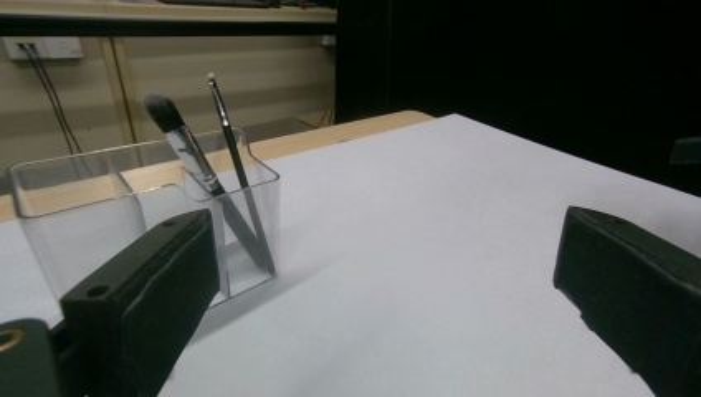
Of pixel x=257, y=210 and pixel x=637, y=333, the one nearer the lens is pixel x=637, y=333.
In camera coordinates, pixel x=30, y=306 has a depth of 22.9 cm.
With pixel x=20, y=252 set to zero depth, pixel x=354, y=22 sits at 105.1 cm.
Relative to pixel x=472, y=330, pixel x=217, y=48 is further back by 116.3 cm.
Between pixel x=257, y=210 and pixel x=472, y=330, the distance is 16.8 cm.
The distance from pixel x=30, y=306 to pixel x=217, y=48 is 139.3 cm.
